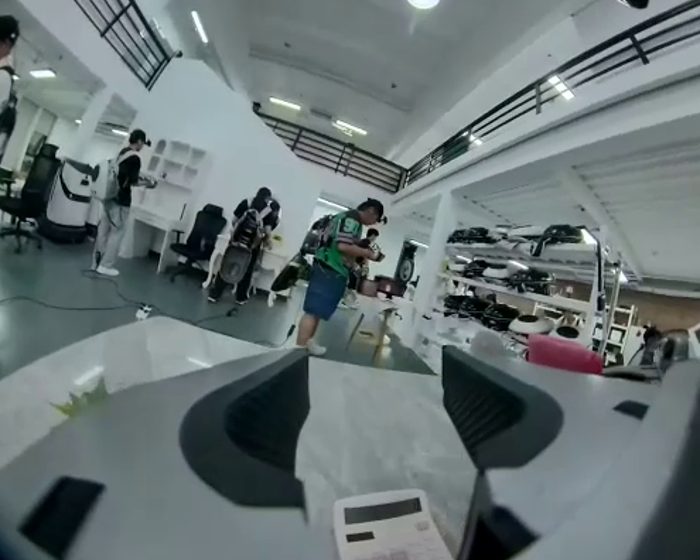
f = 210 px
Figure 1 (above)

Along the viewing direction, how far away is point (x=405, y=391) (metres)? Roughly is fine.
about 0.6 metres

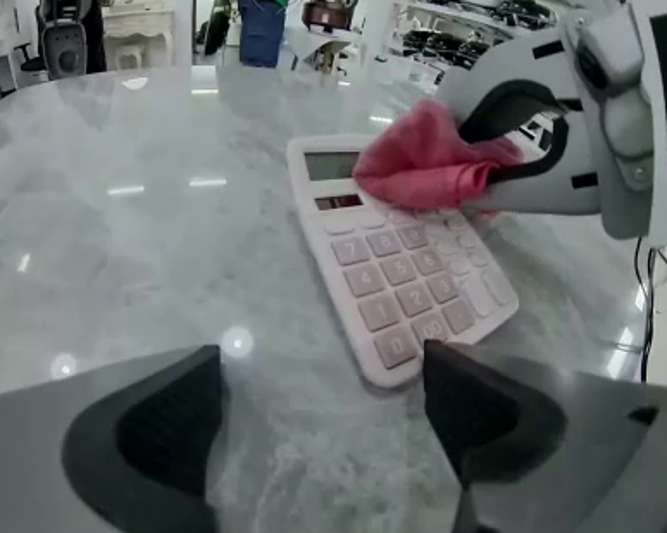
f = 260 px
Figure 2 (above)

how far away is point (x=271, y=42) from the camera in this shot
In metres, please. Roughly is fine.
about 1.2 metres

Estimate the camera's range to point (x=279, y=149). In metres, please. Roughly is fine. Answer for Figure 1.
about 3.0 metres

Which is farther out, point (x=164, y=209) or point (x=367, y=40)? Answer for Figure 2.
point (x=367, y=40)

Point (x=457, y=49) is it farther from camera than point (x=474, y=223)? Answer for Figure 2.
yes

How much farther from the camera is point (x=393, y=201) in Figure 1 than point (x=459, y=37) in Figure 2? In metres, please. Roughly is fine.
3.3 metres

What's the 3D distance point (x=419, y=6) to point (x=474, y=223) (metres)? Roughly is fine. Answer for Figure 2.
about 2.5 metres

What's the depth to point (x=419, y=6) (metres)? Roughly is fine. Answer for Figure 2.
about 1.5 metres

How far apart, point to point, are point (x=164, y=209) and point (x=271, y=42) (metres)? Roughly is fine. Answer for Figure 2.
about 1.7 metres

